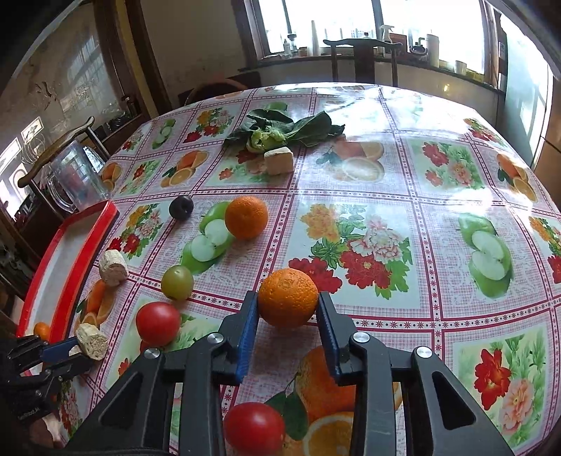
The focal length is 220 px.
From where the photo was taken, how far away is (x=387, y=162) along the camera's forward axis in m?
0.214

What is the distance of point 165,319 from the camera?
0.120 m

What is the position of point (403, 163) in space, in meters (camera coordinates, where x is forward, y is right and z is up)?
(0.208, 0.133, 0.088)

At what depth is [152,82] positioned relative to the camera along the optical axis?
1111mm

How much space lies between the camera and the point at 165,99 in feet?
4.185

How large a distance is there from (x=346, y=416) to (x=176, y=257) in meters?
0.184

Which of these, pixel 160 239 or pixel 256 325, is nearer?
pixel 256 325

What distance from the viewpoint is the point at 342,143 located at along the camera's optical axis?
0.807 feet

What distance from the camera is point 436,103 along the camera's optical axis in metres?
0.274

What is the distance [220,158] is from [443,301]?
0.312 m

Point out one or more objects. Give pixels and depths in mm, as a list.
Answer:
- glossy worktop (351,218): 177 mm
- orange (288,297): 108 mm

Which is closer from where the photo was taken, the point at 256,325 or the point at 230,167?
the point at 256,325

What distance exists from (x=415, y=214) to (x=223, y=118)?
0.357 metres

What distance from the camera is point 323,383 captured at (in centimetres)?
10.1

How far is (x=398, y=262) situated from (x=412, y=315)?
0.042 metres

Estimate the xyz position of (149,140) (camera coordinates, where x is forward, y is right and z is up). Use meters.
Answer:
(0.375, -0.307, 0.228)

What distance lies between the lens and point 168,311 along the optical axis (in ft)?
0.408

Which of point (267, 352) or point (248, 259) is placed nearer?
point (267, 352)
